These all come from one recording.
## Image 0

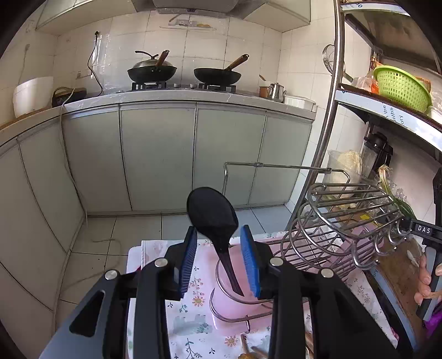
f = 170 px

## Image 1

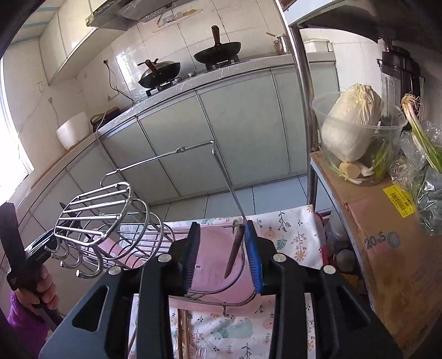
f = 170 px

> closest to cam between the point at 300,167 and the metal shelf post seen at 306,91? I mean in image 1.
The metal shelf post seen at 306,91.
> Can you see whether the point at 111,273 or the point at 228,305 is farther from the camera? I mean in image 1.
The point at 228,305, by depth.
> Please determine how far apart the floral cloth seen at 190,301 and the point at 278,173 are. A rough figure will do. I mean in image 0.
approx 1.05 meters
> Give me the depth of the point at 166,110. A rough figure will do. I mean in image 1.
That's 0.85 meters.
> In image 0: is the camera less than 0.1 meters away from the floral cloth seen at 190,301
Nope
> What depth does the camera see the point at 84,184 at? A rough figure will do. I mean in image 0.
Approximately 0.81 meters.
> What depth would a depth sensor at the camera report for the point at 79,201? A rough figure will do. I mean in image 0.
0.85 meters, roughly.
